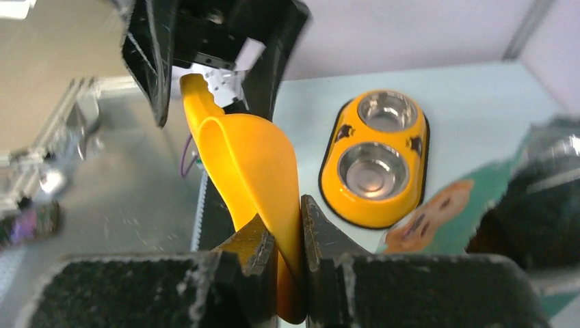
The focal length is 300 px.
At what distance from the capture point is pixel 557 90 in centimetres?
72.2

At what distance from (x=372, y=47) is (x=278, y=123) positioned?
1.167ft

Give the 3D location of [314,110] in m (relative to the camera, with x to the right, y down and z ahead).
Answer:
(0.056, -0.141, 0.754)

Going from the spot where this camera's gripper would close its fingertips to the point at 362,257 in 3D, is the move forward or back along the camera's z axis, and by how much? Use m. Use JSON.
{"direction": "back", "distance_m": 0.115}

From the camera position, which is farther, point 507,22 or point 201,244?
point 507,22

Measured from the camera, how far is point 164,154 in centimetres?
69.8

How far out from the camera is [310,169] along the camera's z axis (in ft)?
2.123

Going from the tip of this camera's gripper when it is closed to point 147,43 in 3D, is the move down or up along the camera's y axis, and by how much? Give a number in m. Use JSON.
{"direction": "up", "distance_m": 0.112}

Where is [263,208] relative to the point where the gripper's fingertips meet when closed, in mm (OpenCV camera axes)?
(-10, -1, -41)

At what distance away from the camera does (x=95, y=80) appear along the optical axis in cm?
88.5

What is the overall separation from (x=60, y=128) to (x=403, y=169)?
0.827 meters

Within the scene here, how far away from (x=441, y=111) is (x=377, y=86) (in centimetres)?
17.4

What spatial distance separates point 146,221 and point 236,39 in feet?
1.506

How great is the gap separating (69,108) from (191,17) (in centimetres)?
74.6

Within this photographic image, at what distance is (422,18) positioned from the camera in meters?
0.759

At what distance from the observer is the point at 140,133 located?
0.745 meters

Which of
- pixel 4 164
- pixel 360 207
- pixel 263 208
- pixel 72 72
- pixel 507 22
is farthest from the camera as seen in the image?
pixel 72 72

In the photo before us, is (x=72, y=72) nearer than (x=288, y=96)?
No

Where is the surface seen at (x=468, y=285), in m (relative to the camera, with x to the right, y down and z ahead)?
(0.019, 0.013, 0.032)

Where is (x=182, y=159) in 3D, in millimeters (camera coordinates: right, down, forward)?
(-257, -13, 685)

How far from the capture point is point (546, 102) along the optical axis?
2.358ft

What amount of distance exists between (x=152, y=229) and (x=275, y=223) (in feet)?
1.846

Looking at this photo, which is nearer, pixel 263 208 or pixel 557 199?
pixel 263 208

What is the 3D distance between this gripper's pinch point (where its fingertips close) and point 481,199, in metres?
0.140

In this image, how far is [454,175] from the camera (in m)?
0.612

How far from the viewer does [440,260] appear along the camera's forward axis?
0.113ft

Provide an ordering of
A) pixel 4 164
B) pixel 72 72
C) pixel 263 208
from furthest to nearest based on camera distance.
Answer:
pixel 72 72 > pixel 4 164 > pixel 263 208
